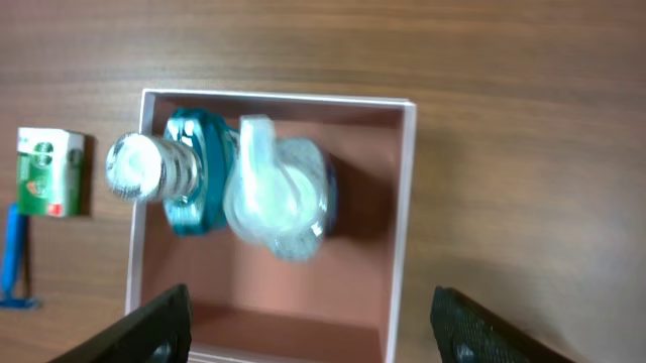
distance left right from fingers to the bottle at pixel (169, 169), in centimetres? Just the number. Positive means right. -7
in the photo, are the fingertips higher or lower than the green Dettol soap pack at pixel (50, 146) lower
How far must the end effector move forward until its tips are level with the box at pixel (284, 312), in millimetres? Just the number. 164
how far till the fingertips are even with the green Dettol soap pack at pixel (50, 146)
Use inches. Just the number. 9
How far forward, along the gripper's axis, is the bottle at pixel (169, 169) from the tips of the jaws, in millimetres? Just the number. 68
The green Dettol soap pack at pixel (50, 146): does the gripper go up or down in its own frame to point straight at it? down
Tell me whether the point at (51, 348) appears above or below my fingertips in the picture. below
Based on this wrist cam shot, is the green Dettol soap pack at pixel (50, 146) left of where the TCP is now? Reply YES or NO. YES
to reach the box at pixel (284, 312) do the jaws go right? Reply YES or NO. NO
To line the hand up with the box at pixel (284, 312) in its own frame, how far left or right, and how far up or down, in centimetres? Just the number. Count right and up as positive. [-4, -18]
